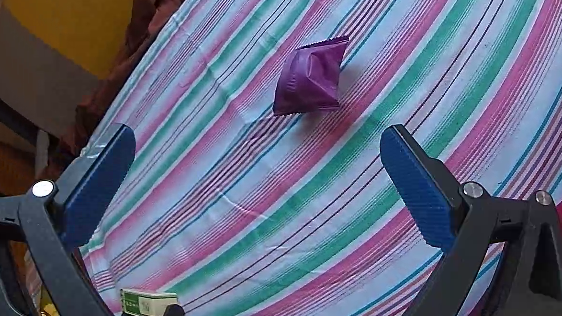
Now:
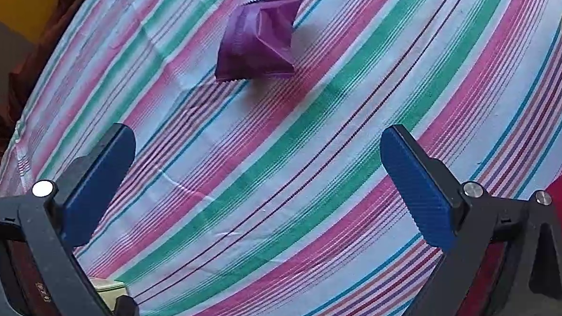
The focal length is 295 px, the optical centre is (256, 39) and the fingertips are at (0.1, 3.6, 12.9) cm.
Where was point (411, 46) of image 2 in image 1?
[441, 79]
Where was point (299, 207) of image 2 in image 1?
[340, 224]
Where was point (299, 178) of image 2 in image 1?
[341, 198]
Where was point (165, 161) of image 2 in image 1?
[226, 185]
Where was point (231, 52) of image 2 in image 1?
[286, 91]
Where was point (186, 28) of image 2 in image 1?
[248, 70]
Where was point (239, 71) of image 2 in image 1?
[294, 107]
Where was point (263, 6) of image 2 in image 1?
[313, 50]
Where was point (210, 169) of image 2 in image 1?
[265, 191]
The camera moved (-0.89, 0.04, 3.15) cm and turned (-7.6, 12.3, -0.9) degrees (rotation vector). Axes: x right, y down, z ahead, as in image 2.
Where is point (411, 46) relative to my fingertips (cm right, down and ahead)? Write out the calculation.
Same point in image 1: (441, 79)
Lens distortion: too large to triangulate
Depth ≈ 15.4 cm
Right of the camera ≈ 9.0 cm
Down from the camera ≈ 0.4 cm
From the fingertips = (right, down, depth) - fingertips = (9.0, 0.4, 15.4) - (0.1, 3.6, 12.9) = (8.9, -3.2, 2.5) cm
Between the fingers? no
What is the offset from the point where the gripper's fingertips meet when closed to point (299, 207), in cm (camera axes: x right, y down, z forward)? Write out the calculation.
Same point in image 1: (340, 224)
Lens distortion: too large to triangulate
Depth ≈ 15.0 cm
Right of the camera ≈ 2.5 cm
Down from the camera ≈ 9.7 cm
From the fingertips = (right, down, depth) - fingertips = (2.5, 9.7, 15.0) - (0.1, 3.6, 12.9) = (2.4, 6.1, 2.1) cm
Between the fingers? no
